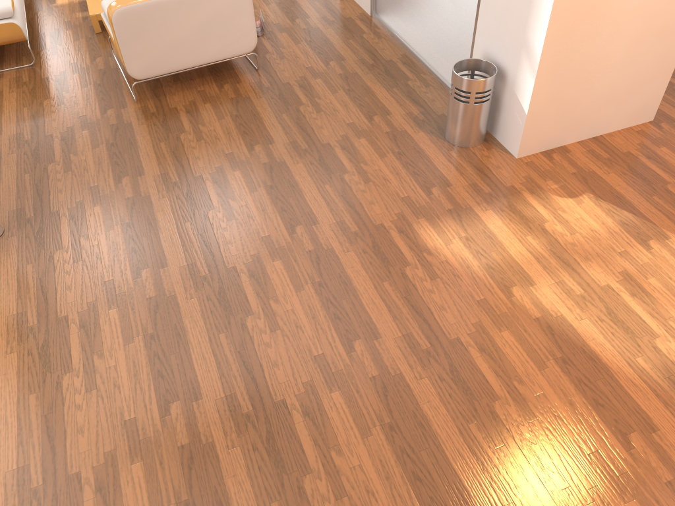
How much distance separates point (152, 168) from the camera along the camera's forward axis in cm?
347

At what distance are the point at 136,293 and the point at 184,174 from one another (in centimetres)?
92

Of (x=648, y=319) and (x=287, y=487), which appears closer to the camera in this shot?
(x=287, y=487)

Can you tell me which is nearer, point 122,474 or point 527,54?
point 122,474

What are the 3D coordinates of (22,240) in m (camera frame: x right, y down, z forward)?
(-1.66, -0.06, 3.07)

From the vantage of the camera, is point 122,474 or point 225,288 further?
point 225,288

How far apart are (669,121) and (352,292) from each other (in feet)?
7.97

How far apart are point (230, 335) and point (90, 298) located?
733mm

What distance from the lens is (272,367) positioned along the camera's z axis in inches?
97.5

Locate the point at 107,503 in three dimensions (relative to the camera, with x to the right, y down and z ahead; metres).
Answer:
(-0.82, 0.90, 2.10)

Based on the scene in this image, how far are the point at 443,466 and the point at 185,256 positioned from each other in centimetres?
160

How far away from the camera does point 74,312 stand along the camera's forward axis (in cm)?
272

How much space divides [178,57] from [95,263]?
1.66 metres

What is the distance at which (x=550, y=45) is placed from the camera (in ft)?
9.71

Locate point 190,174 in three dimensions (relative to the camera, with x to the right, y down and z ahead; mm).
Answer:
(-864, -462, 3427)

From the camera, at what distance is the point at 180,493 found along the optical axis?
6.93ft

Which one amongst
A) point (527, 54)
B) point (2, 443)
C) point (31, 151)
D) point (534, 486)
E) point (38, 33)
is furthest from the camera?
point (38, 33)

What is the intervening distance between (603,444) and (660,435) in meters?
0.23

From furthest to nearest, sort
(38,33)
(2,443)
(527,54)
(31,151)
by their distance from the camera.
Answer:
(38,33)
(31,151)
(527,54)
(2,443)

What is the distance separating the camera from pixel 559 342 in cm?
253

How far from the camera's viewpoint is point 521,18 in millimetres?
3040

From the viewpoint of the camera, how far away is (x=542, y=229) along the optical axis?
3018 mm

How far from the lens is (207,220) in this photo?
10.3 ft
